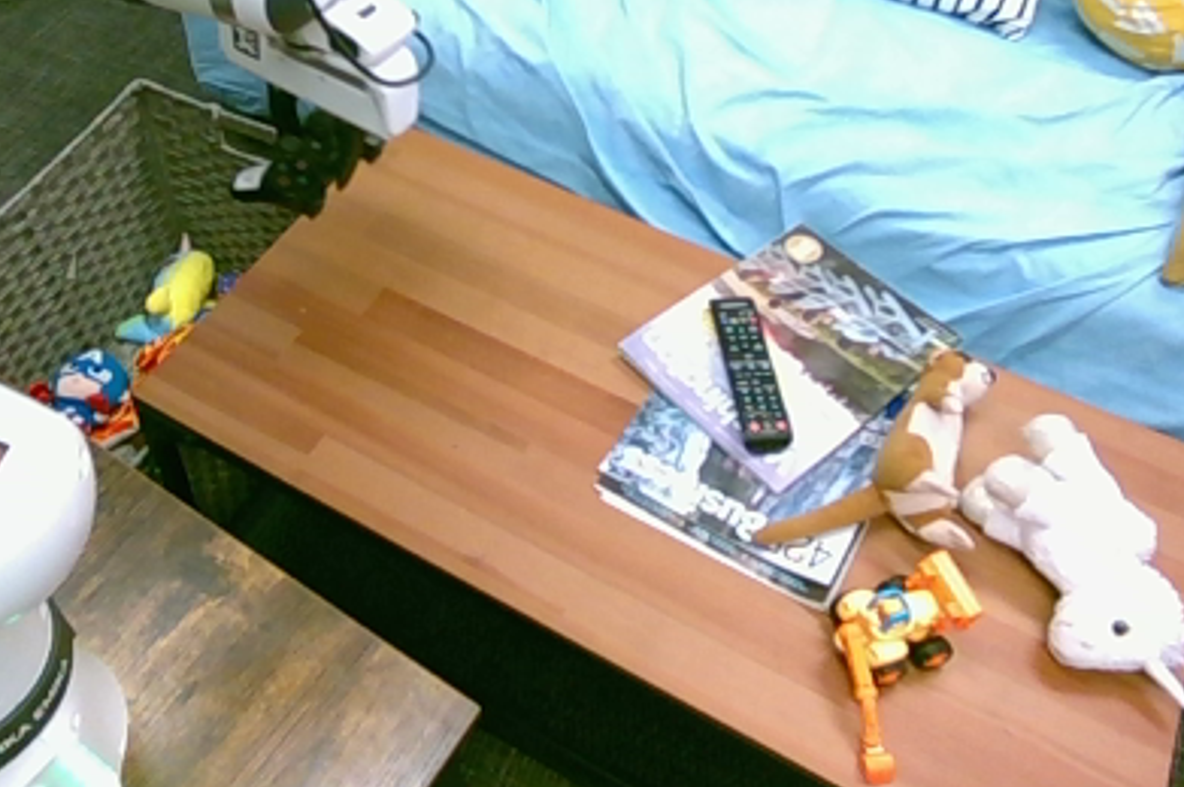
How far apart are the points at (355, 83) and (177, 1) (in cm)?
18.6
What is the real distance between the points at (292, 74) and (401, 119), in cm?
11.6
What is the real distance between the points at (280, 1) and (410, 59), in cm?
17.5
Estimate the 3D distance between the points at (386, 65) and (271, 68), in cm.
13.9
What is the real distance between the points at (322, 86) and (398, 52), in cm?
8.6
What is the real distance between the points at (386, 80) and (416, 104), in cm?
5.2
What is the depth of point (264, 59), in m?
1.095
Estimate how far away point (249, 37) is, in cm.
109.1
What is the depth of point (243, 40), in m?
1.098
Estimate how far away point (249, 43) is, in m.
1.095
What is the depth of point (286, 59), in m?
1.077
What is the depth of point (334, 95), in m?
1.066
